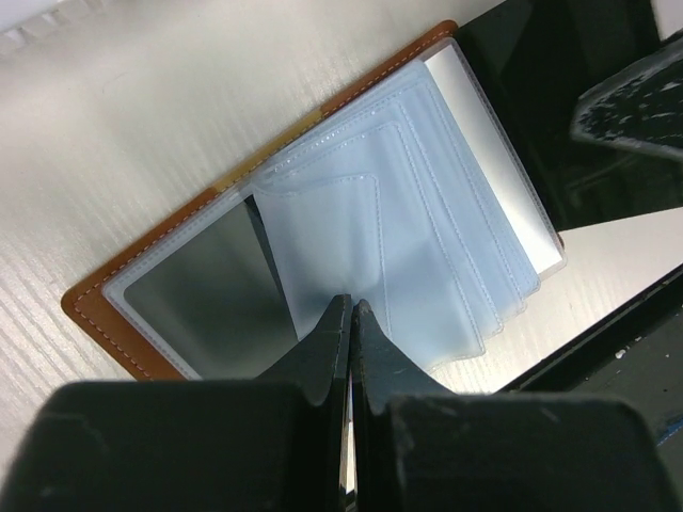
The estimated depth of the spot at [101, 146] from the camera is 12.4 cm.
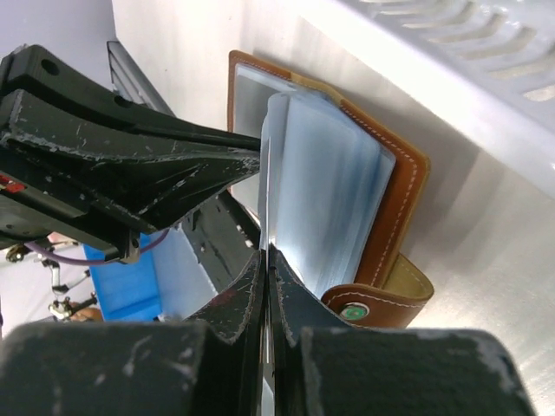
The estimated depth of the spot at [166, 172] from the camera is 18.3 cm.
